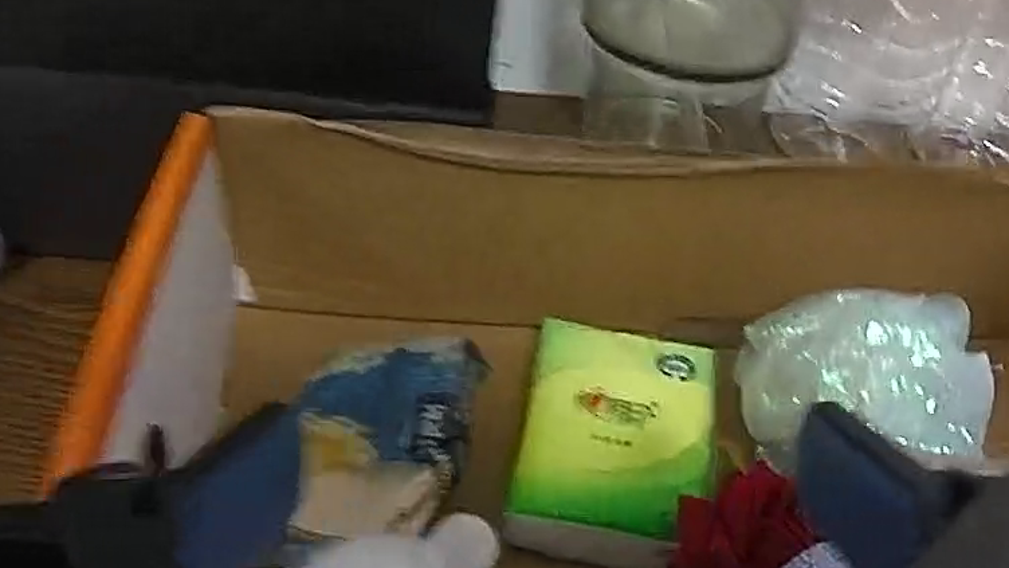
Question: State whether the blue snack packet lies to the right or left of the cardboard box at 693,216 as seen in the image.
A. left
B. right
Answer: A. left

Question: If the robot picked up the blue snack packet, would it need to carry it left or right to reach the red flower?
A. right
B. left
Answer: A. right

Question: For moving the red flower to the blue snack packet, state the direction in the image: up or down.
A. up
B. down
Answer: A. up

